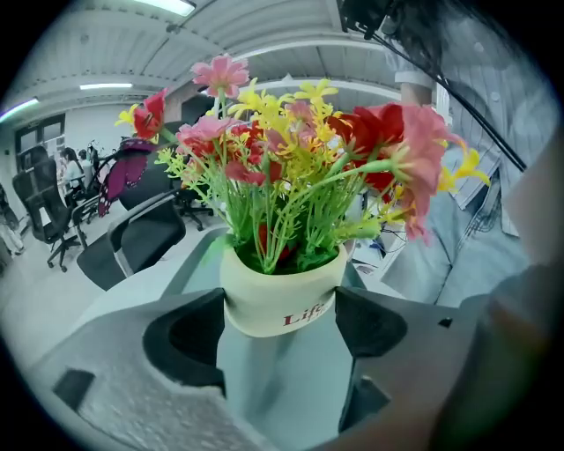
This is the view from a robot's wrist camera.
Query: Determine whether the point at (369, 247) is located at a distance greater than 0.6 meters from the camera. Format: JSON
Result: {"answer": true}
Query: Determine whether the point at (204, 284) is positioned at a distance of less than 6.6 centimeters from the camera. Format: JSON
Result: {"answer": false}
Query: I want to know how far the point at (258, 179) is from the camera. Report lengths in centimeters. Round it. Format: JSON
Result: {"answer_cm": 6}
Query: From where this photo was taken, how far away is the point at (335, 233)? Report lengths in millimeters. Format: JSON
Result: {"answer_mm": 89}
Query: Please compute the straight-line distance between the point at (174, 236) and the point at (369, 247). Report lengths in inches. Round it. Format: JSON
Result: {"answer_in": 61}
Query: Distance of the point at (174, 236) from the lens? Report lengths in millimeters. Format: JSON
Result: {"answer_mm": 570}
